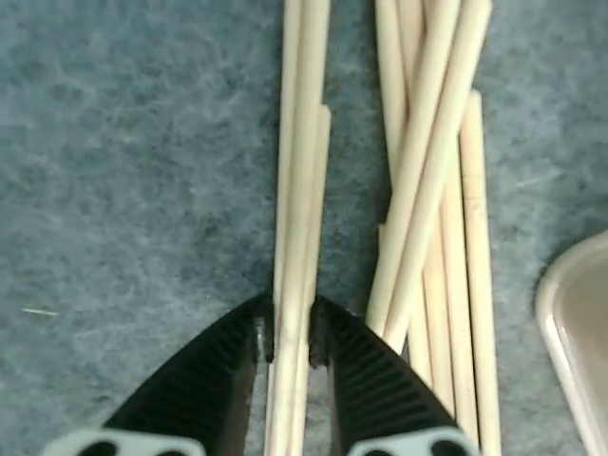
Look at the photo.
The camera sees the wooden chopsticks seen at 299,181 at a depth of 4.1 inches.
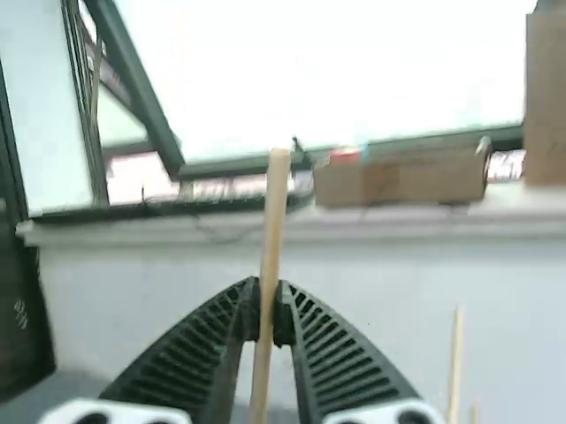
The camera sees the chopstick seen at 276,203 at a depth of 4.9 inches.
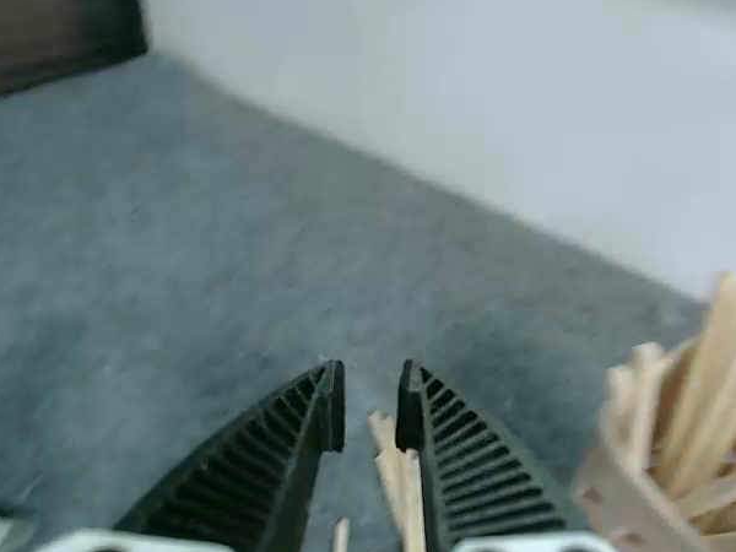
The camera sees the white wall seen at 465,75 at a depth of 18.3 inches.
